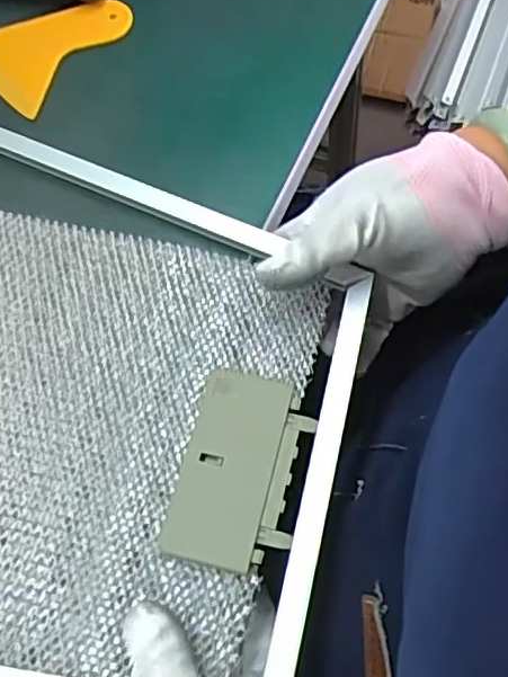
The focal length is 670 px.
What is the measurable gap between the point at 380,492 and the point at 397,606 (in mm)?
52

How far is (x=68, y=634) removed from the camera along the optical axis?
0.284 m

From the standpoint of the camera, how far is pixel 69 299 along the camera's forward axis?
345 mm

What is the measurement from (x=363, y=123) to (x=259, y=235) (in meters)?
1.005

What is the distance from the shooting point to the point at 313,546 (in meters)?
0.316

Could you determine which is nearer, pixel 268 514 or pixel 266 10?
pixel 268 514

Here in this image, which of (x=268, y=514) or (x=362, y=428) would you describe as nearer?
(x=268, y=514)

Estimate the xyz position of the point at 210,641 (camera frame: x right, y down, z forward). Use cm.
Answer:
(-1.7, 12.3, 27.9)

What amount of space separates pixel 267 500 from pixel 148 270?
13.1cm

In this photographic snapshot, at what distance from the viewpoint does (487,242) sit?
0.318m

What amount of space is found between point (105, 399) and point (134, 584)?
85mm

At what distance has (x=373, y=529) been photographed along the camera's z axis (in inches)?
12.08

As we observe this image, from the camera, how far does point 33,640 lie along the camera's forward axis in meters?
0.284

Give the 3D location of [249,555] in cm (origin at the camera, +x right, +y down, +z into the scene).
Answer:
(-0.2, 9.2, 28.8)

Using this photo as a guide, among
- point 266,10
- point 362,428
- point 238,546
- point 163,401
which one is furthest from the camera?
point 266,10

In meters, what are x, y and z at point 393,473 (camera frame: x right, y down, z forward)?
(0.066, 0.064, 0.316)

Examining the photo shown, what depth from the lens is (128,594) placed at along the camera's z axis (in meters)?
0.290

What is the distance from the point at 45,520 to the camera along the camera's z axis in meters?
0.305

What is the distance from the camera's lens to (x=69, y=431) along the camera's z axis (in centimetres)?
32.0

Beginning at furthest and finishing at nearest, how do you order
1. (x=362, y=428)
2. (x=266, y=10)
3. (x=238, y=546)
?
(x=266, y=10), (x=362, y=428), (x=238, y=546)

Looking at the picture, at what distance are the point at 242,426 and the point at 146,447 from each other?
0.151ft

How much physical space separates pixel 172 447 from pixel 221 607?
2.85 inches
